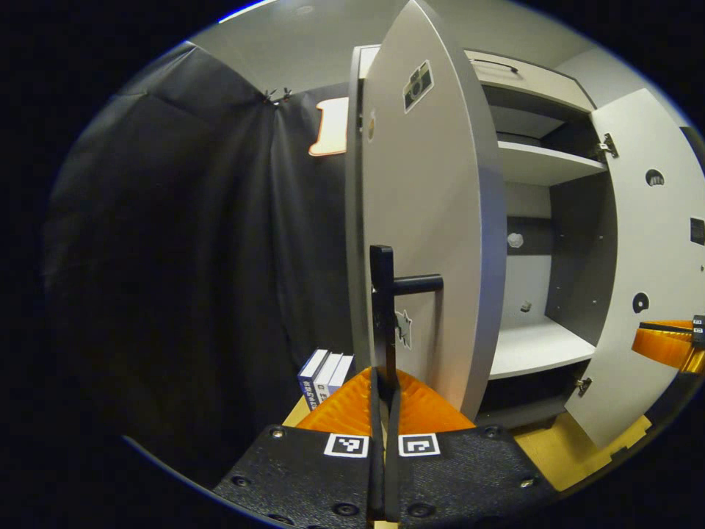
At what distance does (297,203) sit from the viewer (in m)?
0.296

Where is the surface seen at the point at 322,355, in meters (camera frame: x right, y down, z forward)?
(-0.032, 0.101, 0.216)

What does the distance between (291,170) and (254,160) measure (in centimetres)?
5.7

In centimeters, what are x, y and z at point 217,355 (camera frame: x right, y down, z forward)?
(-17.5, 12.6, 23.9)

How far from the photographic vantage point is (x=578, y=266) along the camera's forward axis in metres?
0.140

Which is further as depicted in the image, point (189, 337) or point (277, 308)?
point (277, 308)

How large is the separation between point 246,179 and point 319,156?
10.3 centimetres

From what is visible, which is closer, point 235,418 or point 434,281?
point 434,281

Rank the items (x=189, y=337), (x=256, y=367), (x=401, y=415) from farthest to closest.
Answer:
(x=256, y=367) → (x=189, y=337) → (x=401, y=415)

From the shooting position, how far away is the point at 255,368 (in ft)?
0.905

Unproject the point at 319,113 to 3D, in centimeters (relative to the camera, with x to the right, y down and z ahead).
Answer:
(-5.8, -24.9, 27.6)

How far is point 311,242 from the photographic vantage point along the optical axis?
298mm

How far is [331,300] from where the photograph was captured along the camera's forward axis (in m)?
0.302

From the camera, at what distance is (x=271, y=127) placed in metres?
0.291

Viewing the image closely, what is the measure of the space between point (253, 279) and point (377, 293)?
23.5 cm

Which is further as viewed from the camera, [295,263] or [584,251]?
[295,263]

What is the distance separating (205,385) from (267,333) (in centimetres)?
12.5

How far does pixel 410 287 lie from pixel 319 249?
214mm

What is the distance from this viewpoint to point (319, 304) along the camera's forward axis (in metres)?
0.305

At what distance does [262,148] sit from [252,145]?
18 mm

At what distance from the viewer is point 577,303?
13.9 cm

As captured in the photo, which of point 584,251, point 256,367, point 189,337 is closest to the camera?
point 584,251

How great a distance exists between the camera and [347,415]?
8.0 centimetres
